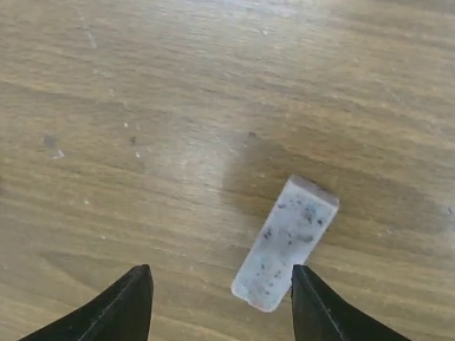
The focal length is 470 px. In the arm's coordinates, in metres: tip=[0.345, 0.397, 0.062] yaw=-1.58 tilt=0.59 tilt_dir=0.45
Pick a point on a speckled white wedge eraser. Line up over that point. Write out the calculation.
Speckled white wedge eraser: at (303, 211)
Where the gripper would land: (254, 230)
Gap right in the picture ≈ 0.020 m
Gap up in the picture ≈ 0.011 m
Picture right, in the arm's axes = (cos(yaw), sin(yaw)) = (cos(-1.58), sin(-1.58)) = (-0.009, -1.000)
Picture up, in the arm's axes = (-sin(yaw), cos(yaw)) = (1.000, -0.009)
Move = gap right × picture right + gap up × picture up = 0.020 × (-0.009, -1.000) + 0.011 × (1.000, -0.009) = (0.011, -0.020) m
Goal = tip + move = (0.345, 0.397) + (0.011, -0.020) = (0.356, 0.377) m
Length of the move = √(0.011² + (-0.020)²) = 0.023 m
Lined up before moving (within 0.02 m)? 0.023 ≥ 0.02, so no
